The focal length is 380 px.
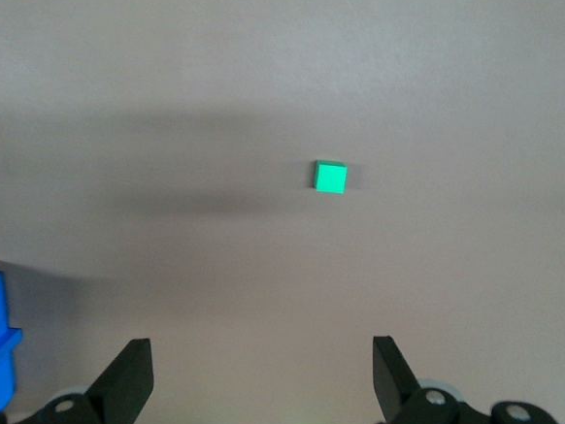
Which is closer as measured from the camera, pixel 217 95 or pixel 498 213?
pixel 217 95

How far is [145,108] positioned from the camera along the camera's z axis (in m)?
0.48

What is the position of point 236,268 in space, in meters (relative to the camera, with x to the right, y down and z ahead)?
(-0.068, 0.083, 0.556)

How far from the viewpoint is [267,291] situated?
0.57 metres

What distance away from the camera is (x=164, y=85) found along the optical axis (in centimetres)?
47.5

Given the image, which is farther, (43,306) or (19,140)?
(43,306)

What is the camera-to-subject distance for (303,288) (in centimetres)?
56.7

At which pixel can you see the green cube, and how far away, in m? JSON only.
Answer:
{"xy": [330, 177], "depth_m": 0.479}

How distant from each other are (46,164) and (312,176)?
14.22 inches

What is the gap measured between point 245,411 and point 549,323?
1.696 ft

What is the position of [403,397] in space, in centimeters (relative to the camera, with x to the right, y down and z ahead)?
(3.7, 5.6, 11.3)

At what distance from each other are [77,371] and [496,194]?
2.307ft

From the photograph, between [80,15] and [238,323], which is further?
[238,323]

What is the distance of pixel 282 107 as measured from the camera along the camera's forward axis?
19.00 inches

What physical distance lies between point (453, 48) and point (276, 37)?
0.22 meters

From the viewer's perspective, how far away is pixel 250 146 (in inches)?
19.64

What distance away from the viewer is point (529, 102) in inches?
18.77

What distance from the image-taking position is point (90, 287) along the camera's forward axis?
569mm
